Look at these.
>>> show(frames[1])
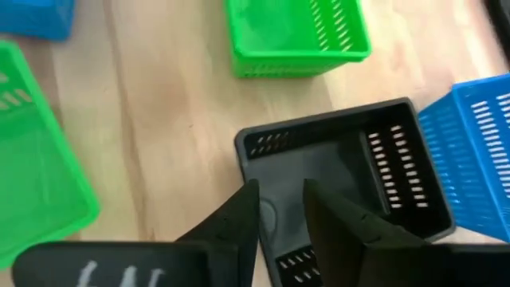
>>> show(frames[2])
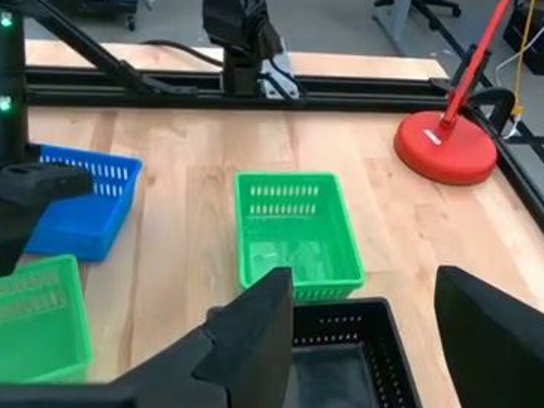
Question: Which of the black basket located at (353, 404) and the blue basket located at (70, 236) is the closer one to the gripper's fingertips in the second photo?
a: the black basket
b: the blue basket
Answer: a

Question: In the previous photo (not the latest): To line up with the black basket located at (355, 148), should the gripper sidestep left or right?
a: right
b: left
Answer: a

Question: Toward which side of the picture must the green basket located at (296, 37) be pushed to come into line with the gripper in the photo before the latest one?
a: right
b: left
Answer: b

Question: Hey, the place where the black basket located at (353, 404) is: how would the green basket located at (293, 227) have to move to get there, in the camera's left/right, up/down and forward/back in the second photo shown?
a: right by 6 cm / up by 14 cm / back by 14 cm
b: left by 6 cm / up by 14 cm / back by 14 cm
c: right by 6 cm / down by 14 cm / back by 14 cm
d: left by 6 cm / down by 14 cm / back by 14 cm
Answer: c

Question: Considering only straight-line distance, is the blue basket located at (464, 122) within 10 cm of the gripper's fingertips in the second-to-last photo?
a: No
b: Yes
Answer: a

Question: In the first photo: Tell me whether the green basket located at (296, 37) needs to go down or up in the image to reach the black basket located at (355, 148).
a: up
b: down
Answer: b

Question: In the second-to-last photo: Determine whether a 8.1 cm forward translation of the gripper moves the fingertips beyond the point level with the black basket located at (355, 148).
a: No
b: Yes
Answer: a

